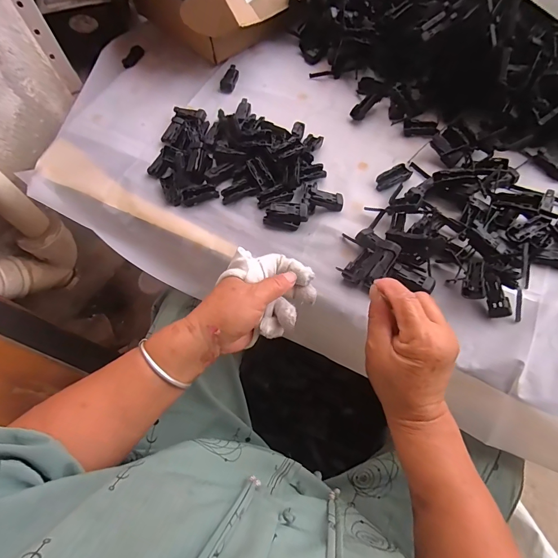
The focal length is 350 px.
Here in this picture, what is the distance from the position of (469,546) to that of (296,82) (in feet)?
1.980

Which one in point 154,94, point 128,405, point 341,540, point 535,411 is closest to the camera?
point 341,540

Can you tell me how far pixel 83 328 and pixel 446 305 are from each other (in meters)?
0.807

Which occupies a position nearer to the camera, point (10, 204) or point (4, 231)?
point (10, 204)

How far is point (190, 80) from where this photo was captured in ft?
1.896

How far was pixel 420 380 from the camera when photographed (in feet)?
0.894

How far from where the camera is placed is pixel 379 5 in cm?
51.8

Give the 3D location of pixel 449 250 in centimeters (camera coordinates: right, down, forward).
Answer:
(18.9, -3.2, 38.5)

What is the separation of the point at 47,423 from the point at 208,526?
0.529ft

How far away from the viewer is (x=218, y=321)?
31.2 cm

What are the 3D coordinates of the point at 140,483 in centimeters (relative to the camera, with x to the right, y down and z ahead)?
(-9.6, 14.1, 23.8)

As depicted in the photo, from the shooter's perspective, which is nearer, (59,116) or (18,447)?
(18,447)

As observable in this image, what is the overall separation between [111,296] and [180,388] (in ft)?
2.285

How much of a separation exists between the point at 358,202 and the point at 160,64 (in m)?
0.436

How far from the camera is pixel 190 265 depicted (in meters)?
0.470

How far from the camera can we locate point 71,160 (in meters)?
0.503

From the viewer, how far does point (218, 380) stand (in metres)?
0.471

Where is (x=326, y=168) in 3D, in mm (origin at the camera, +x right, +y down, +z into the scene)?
(65, -152, 479)

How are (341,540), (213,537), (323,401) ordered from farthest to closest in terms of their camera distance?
1. (323,401)
2. (341,540)
3. (213,537)

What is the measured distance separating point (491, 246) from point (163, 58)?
0.598m

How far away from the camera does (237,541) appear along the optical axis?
0.717ft

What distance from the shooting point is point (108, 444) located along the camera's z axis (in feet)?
0.967

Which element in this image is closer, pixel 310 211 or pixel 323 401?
pixel 310 211
